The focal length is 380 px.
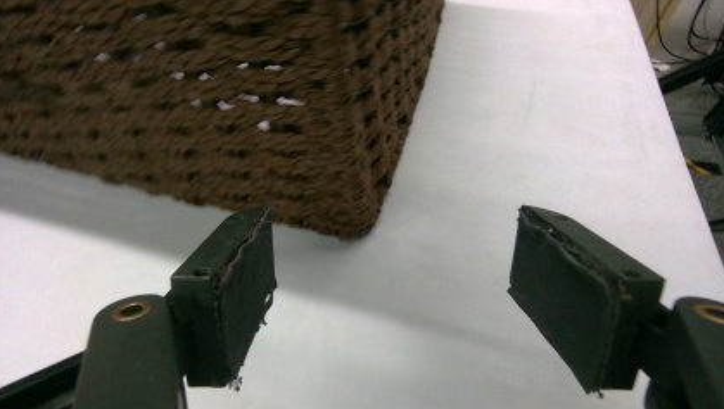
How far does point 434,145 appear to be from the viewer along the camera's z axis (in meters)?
0.196

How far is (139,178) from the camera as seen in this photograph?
17.9 cm

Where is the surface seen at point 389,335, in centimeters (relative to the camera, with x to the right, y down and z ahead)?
(1.0, 4.7, 13.4)

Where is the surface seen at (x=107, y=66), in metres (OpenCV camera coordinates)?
(-0.089, -0.049, 0.131)

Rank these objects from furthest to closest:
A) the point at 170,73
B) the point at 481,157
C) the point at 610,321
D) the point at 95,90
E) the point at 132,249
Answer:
the point at 481,157
the point at 132,249
the point at 95,90
the point at 170,73
the point at 610,321

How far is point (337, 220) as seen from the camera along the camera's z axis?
0.494 ft

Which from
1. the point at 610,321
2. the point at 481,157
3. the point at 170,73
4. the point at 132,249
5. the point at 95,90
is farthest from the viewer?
the point at 481,157

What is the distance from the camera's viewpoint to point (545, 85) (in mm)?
224

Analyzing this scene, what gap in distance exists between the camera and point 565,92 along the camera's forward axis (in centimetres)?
21.9

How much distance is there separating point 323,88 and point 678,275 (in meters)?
0.148

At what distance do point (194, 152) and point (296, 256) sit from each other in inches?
2.33

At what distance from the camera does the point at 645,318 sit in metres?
0.065

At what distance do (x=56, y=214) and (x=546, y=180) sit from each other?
23.8cm

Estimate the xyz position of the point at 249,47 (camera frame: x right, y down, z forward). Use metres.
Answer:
(-0.031, -0.044, 0.104)

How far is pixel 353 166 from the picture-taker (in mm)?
125

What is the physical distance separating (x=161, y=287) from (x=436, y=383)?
0.372ft

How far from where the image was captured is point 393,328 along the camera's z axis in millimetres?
136

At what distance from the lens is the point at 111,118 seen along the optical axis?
156mm

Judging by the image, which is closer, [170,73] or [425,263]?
[170,73]

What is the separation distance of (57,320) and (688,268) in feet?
0.810

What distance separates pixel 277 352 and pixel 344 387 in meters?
0.027

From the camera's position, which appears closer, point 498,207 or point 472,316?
point 472,316

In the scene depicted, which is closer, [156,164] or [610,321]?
[610,321]
